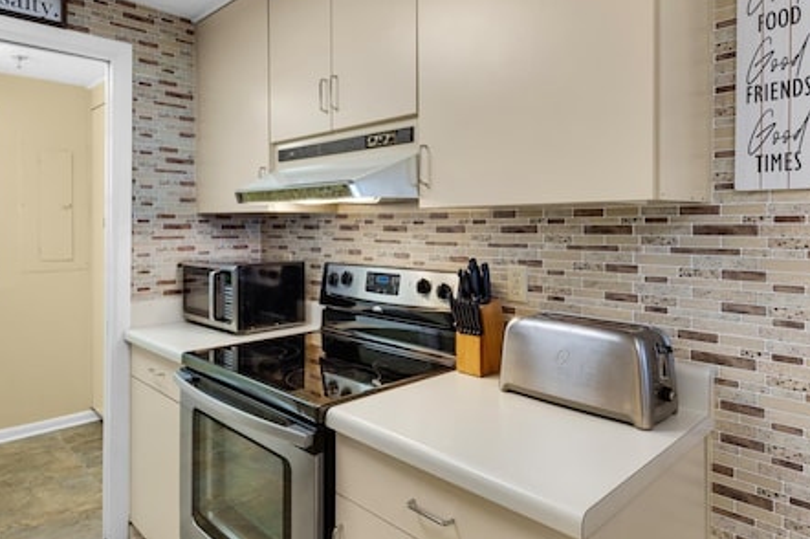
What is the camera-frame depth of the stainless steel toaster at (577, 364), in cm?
123.8
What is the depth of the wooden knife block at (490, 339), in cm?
160.1
